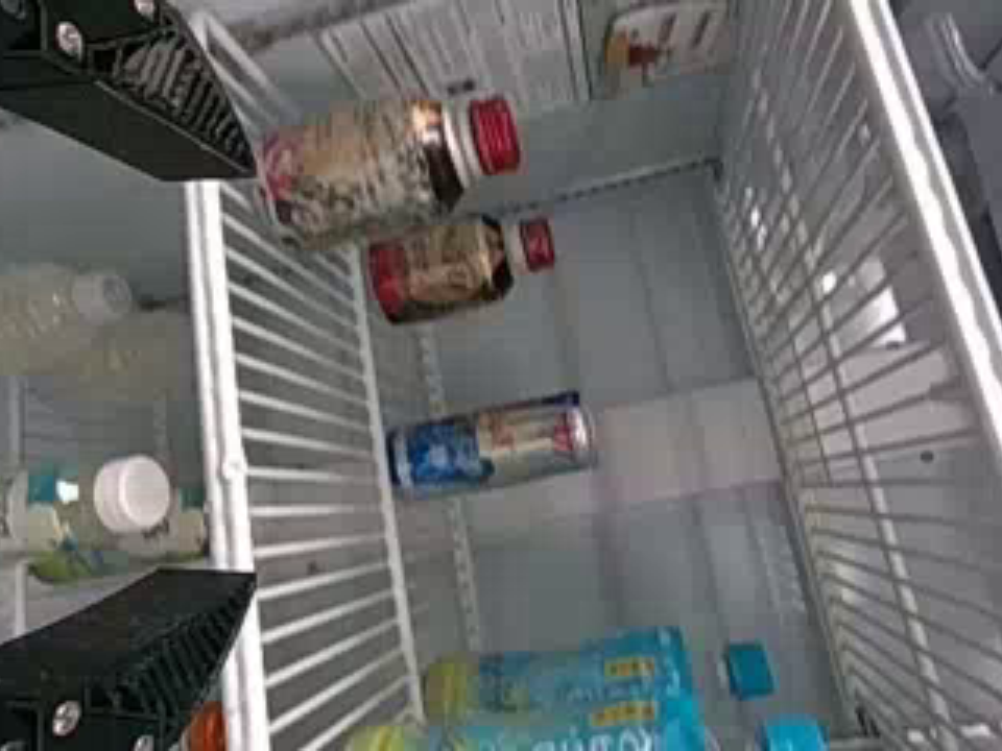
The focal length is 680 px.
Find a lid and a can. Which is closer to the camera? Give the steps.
Lid: pixel (133, 492), depth ≈ 35.9 cm
Can: pixel (521, 442), depth ≈ 42.0 cm
Comparison: 35.9 < 42.0
Answer: lid
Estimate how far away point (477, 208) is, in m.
0.597
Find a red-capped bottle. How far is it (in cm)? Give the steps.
Pixel: (443, 270)
Opposite edges: (375, 288), (551, 244)
Apparent size = √((551 - 375)² + (288 - 244)²) = 181 px
Actual size ≈ 12.5 cm
Distance = focal length · actual size / apparent size = 680 · 12.5 / 181 = 47.0 cm
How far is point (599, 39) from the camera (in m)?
0.409
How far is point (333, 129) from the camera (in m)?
0.324
